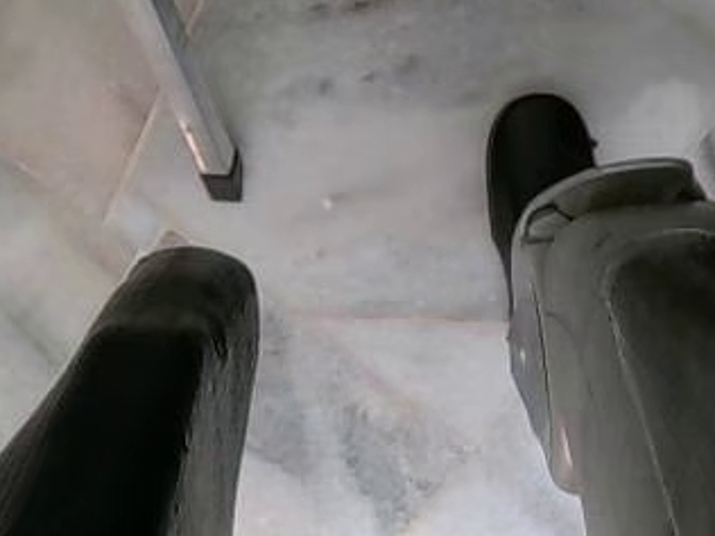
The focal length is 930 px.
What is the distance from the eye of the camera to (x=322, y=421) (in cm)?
66.4

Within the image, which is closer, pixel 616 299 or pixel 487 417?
pixel 616 299

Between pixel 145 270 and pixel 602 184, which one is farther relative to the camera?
pixel 602 184

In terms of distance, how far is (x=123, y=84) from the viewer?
25.33 inches

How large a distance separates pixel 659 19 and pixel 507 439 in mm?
303

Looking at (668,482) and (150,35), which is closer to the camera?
(668,482)

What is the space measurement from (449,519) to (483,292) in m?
0.17

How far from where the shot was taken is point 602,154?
61.3cm

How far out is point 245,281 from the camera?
0.10m

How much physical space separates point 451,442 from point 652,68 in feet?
0.95

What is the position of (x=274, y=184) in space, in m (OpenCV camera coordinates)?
(-0.057, -0.058, 0.642)

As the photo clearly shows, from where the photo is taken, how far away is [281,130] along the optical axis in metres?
0.64

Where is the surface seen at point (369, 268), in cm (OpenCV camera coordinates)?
(0.9, 0.0, 64.3)

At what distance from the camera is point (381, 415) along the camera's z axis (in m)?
0.66

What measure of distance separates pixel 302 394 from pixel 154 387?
600 millimetres

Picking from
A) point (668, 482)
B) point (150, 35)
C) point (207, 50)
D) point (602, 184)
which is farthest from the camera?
point (207, 50)

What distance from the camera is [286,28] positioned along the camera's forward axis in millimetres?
624

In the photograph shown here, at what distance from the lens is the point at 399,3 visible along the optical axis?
24.11 inches

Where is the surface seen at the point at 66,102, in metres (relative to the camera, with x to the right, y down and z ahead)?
(-0.205, -0.117, 0.651)

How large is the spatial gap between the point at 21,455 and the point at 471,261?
1.894 feet

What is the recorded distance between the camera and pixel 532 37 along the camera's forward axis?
60.5 centimetres

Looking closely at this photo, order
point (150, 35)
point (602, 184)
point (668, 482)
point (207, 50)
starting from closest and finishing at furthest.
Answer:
point (668, 482) → point (602, 184) → point (150, 35) → point (207, 50)

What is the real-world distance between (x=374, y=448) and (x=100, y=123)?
30.1 centimetres
